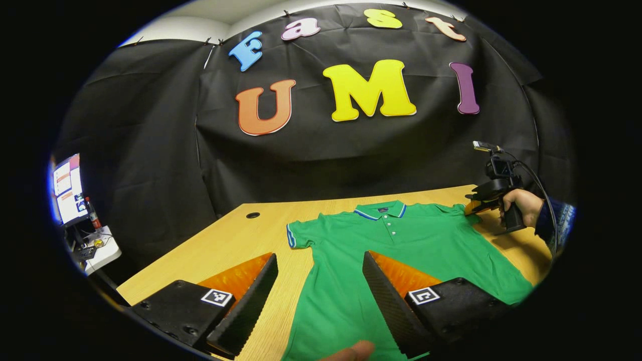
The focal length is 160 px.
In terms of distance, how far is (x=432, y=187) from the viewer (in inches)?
23.18

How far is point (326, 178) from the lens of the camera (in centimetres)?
64.3

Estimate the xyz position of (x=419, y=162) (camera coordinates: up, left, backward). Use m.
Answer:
(0.090, -0.406, -0.568)

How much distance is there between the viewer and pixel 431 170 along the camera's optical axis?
57.0cm

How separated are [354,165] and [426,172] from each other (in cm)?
31.6

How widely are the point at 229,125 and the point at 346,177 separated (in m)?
0.604

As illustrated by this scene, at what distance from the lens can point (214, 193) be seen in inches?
29.21

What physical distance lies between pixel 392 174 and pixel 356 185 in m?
0.157

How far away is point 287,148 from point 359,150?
11.11 inches

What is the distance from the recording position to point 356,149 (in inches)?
23.25

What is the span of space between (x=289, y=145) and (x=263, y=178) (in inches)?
8.47

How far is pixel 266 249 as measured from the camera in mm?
337

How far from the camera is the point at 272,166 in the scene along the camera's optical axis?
0.665 metres

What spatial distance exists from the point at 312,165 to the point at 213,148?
52.4 cm

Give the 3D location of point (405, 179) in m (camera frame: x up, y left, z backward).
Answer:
(0.010, -0.349, -0.598)

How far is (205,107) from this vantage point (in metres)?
0.605

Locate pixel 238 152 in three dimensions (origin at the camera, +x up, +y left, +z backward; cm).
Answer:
(15.1, 38.1, -66.6)

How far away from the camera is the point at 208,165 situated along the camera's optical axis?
27.50 inches
